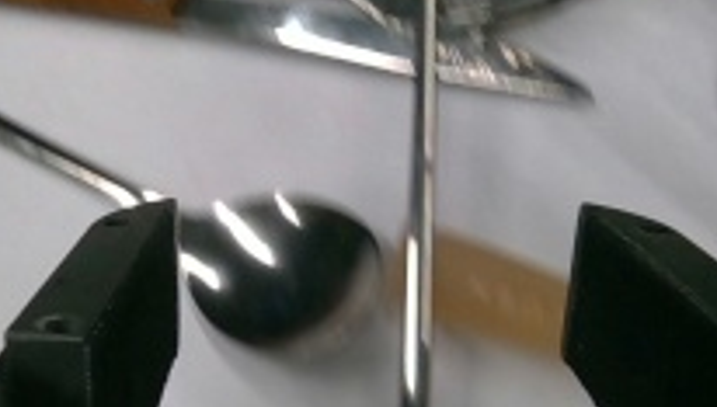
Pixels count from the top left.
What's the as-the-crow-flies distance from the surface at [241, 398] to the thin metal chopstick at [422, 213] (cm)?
roughly 5.6 cm

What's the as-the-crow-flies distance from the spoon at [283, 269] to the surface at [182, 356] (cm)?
roughly 3.2 cm

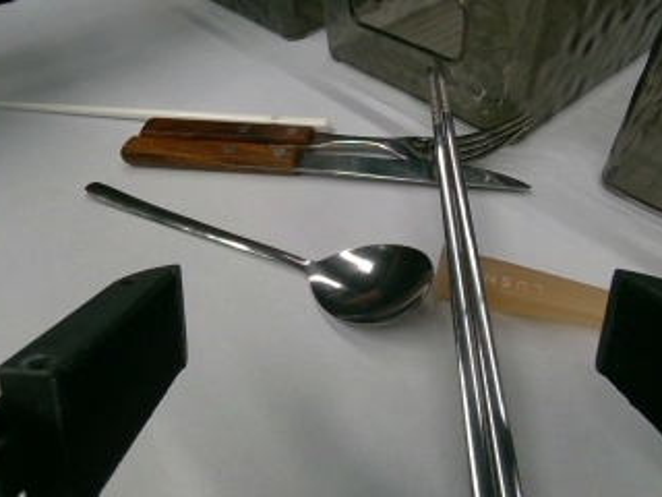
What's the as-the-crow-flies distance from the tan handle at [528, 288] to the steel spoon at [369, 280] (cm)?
roughly 5.4 cm

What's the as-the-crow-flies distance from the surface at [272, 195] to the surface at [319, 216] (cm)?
roughly 2.9 cm

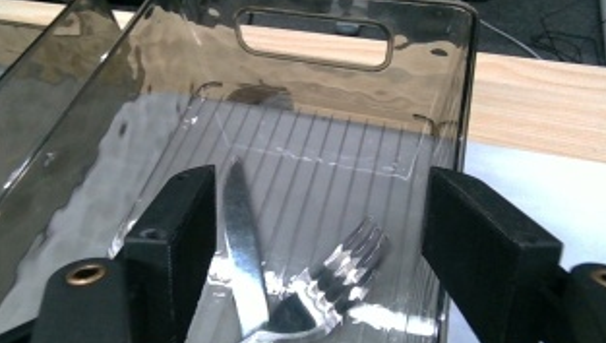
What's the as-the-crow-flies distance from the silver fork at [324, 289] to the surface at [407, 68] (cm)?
roughly 11.8 cm

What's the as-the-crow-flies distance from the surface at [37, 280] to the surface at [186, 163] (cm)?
roughly 9.5 cm

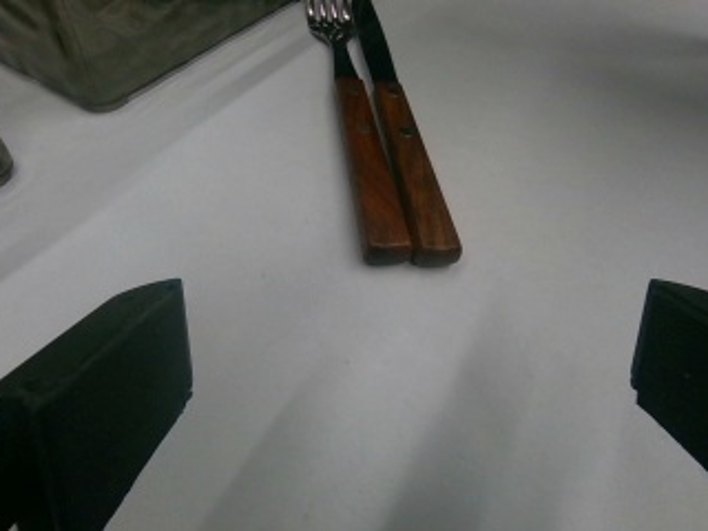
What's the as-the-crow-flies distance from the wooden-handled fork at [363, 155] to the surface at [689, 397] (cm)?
roughly 13.3 cm

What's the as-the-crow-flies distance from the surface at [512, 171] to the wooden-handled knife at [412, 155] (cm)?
roughly 4.9 cm

